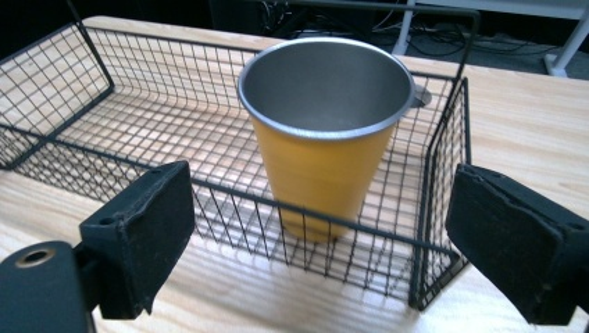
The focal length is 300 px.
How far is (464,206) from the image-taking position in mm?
80

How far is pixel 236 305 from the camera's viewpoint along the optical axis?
0.618 feet

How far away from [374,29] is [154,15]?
3.859 ft

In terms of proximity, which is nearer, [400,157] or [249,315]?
[249,315]

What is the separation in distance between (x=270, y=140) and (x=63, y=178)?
23.7cm

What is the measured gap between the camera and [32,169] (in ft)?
0.911

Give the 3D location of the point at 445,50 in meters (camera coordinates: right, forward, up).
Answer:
(0.820, 1.627, 0.628)

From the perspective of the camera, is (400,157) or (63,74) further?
(63,74)

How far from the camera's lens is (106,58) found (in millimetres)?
416

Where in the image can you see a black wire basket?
[140,113]

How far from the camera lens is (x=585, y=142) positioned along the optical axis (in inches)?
10.53

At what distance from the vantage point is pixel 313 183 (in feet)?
0.496

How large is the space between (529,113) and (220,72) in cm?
34.0

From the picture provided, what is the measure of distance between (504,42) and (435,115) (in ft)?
5.932

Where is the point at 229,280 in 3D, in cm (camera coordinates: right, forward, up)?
(-4.2, 19.9, -7.6)

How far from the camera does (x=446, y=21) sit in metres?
1.791

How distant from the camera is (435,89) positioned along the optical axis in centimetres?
33.3

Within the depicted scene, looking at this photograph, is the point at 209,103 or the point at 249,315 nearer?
the point at 249,315

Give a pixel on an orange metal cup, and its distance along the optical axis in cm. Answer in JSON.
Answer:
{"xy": [322, 139], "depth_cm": 12.2}
